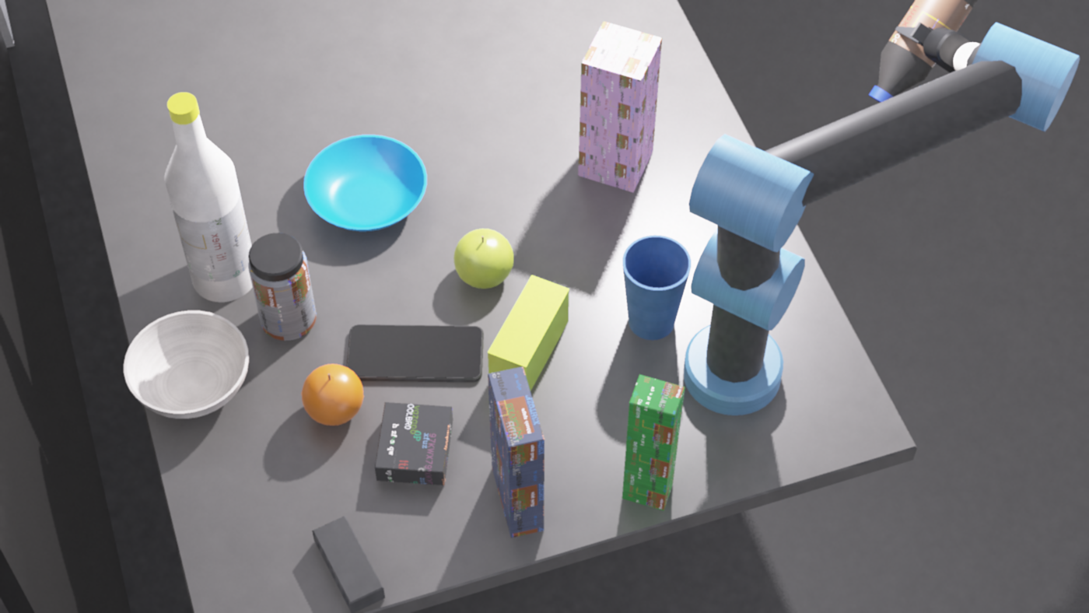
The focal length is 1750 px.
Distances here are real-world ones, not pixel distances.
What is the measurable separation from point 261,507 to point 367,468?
4.76 inches

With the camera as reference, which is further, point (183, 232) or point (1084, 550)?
point (1084, 550)

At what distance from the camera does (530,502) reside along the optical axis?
1807 millimetres

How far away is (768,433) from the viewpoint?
1936 millimetres

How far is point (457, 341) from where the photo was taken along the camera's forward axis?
78.59 inches

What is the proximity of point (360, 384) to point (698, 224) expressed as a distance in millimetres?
468

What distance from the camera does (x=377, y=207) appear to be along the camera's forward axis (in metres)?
2.12

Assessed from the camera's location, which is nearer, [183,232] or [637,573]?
[183,232]

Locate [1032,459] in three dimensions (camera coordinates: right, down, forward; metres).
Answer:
(0.761, 0.238, 2.728)

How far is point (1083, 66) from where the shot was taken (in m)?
3.21

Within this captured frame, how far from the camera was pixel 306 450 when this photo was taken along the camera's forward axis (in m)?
1.92

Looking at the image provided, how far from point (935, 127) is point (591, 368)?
1.598 ft

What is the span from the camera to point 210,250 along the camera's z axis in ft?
6.42

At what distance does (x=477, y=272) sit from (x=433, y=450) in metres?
0.23

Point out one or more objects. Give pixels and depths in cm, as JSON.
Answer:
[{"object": "box", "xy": [652, 442], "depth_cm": 177.5}]

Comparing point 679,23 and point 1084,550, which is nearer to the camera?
point 679,23

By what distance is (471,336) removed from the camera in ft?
6.56

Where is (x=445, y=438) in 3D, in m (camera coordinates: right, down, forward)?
(-0.108, 0.143, 1.897)
